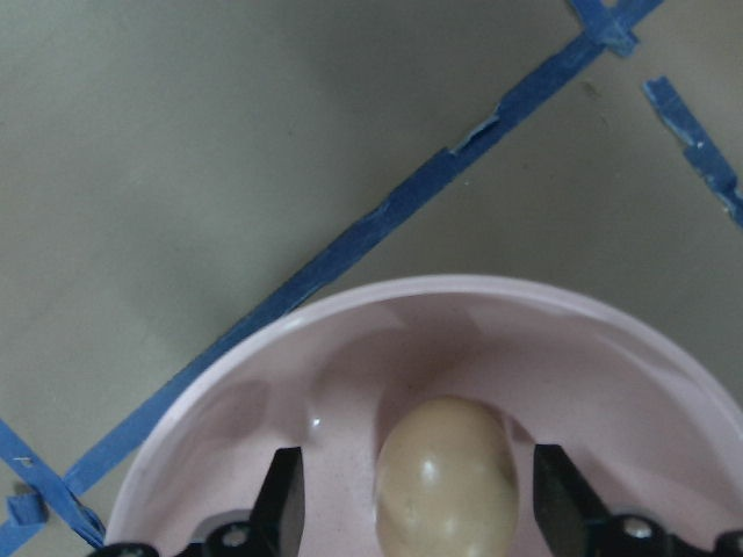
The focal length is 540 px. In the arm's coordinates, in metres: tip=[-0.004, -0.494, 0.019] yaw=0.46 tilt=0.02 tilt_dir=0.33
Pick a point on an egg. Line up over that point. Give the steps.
Egg: at (445, 486)
Going straight down, the gripper lands at: (416, 472)
Error right in the picture ≈ 0.006 m
Error up in the picture ≈ 0.006 m (measured in the arm's xy plane; from this camera angle, the point appears below the landing spot)
Picture right, in the arm's axes = (cos(yaw), sin(yaw)) = (cos(0.46), sin(0.46)) = (0.896, 0.444)
Picture up, in the arm's axes = (-sin(yaw), cos(yaw)) = (-0.444, 0.896)
Move = error right × picture right + error up × picture up = 0.006 × (0.896, 0.444) + 0.006 × (-0.444, 0.896) = (0.003, 0.008) m
Goal = tip + move = (-0.004, -0.494) + (0.003, 0.008) = (-0.001, -0.486) m
Length of the move = √(0.003² + 0.008²) = 0.009 m
Lined up before the move (within 0.02 m)? 0.009 < 0.02, so yes
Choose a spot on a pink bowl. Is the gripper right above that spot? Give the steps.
Pink bowl: at (582, 377)
Going straight down, the gripper lands at: (416, 472)
Error right in the picture ≈ 0.046 m
Error up in the picture ≈ 0.032 m
Picture right, in the arm's axes = (cos(yaw), sin(yaw)) = (cos(0.46), sin(0.46)) = (0.896, 0.444)
Picture up, in the arm's axes = (-sin(yaw), cos(yaw)) = (-0.444, 0.896)
Move = error right × picture right + error up × picture up = 0.046 × (0.896, 0.444) + 0.032 × (-0.444, 0.896) = (0.027, 0.049) m
Goal = tip + move = (-0.004, -0.494) + (0.027, 0.049) = (0.023, -0.445) m
Length of the move = √(0.027² + 0.049²) = 0.056 m
Lined up (within 0.02 m)? 0.056 ≥ 0.02, so no
